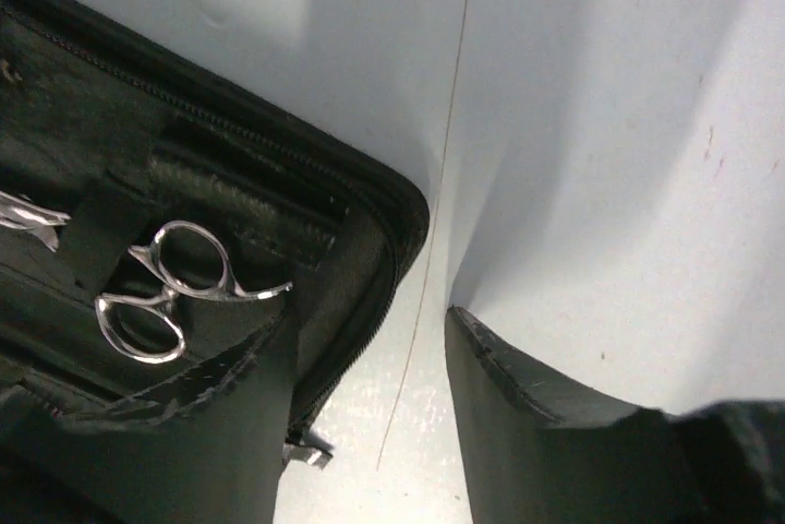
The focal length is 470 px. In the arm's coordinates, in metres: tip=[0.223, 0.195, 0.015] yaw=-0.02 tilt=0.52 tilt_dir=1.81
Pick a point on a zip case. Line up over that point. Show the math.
Zip case: pixel (233, 142)
Where the gripper would land: (371, 317)
Error right in the picture ~ -0.035 m
Error up in the picture ~ 0.055 m
Picture right, in the arm's axes = (cos(yaw), sin(yaw)) = (cos(-0.02), sin(-0.02)) = (1.000, -0.020)
Picture up, in the arm's axes = (-sin(yaw), cos(yaw)) = (0.020, 1.000)
Move = error right * picture right + error up * picture up = -0.035 * (1.000, -0.020) + 0.055 * (0.020, 1.000) = (-0.034, 0.056) m
New position = tip + move = (0.223, 0.195) + (-0.034, 0.056) = (0.189, 0.251) m
Length of the move = sqrt((-0.034)**2 + 0.056**2) = 0.066 m
Lined up already (within 0.02 m)? 0.066 >= 0.02, so no
